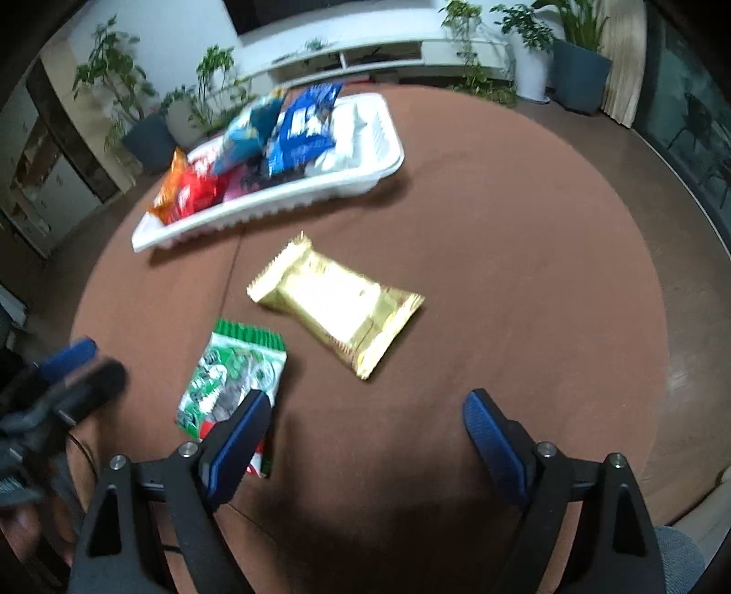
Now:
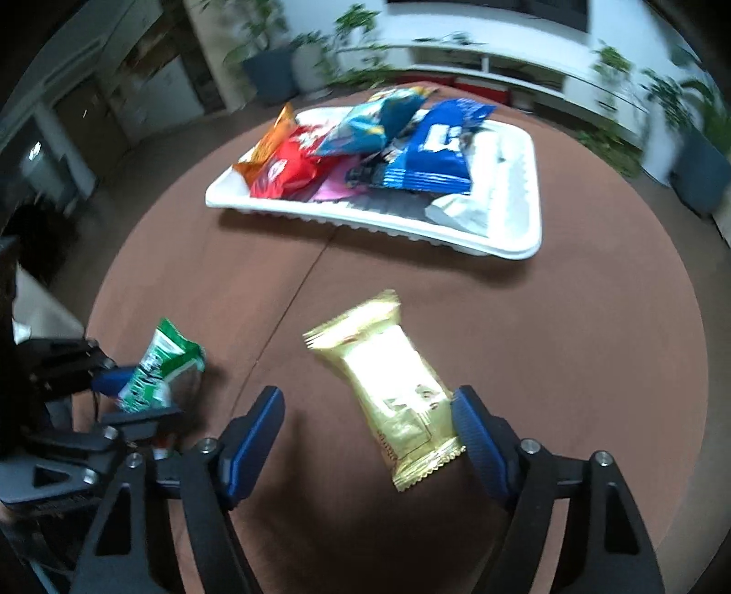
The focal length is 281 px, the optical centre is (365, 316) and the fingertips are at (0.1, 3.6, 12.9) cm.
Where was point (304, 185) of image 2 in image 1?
[209, 203]
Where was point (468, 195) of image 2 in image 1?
[335, 149]
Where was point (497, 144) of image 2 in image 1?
[354, 112]
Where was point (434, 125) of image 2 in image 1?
[294, 113]
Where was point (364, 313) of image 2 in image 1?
[286, 254]
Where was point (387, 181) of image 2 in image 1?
[271, 167]
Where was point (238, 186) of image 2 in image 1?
[157, 225]
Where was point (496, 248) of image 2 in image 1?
[370, 174]
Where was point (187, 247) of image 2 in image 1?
[129, 294]
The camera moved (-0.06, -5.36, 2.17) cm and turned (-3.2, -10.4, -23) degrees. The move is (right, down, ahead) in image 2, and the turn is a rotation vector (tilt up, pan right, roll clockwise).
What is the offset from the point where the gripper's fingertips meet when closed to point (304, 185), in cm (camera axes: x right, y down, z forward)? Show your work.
In image 1: (209, 203)
Lens distortion: too large to triangulate
Depth by eye ≈ 21.0 cm
Right of the camera ≈ -5.1 cm
Down from the camera ≈ -10.8 cm
From the fingertips = (right, down, depth) - fingertips = (-5.1, -10.8, 21.0) - (0.1, 3.6, 12.9) = (-5.2, -14.4, 8.1) cm
Is that point where the fingertips would close? no
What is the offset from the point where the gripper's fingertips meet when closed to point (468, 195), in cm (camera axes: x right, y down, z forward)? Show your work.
In image 1: (335, 149)
Lens distortion: too large to triangulate
Depth by eye ≈ 15.9 cm
Right of the camera ≈ 6.6 cm
Down from the camera ≈ -7.8 cm
From the fingertips = (right, down, depth) - fingertips = (6.6, -7.8, 15.9) - (0.1, 3.6, 12.9) = (6.5, -11.4, 3.0) cm
Is that point where the fingertips would close? no
